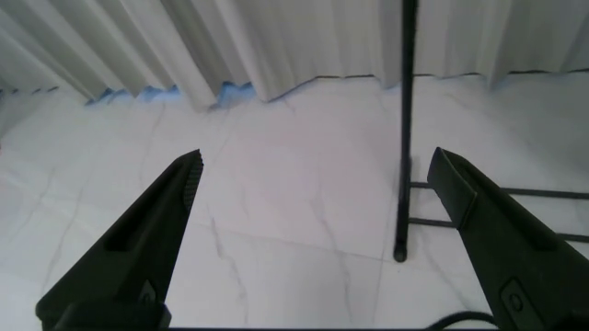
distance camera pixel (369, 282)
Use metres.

0.900 metres

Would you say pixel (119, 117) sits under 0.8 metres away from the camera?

nope

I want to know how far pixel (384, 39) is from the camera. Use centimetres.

120.4 centimetres

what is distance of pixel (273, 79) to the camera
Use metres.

1.393 metres

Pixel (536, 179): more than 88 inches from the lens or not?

nope

